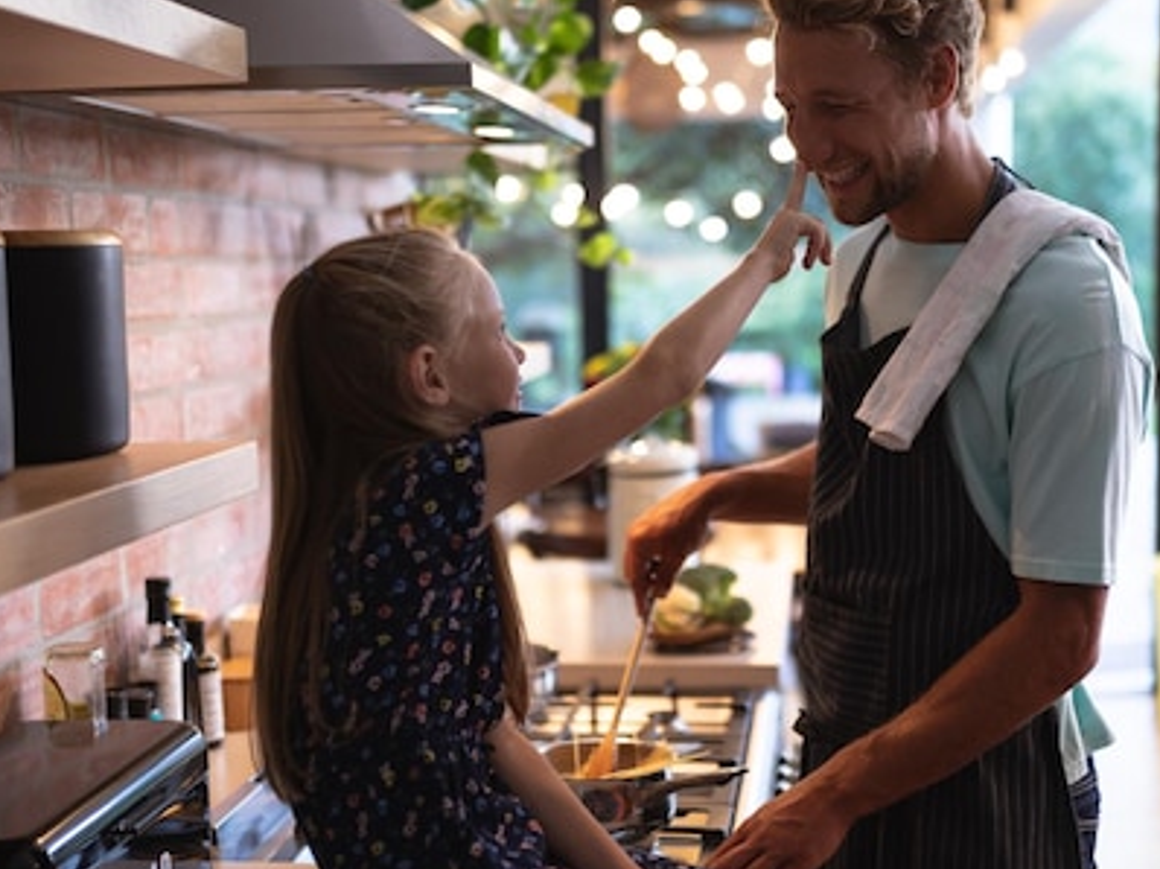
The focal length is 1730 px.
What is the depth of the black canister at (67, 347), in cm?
141.2
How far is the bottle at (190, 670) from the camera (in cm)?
207.6
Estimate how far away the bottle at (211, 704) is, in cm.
211.7
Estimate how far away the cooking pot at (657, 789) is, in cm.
170.6
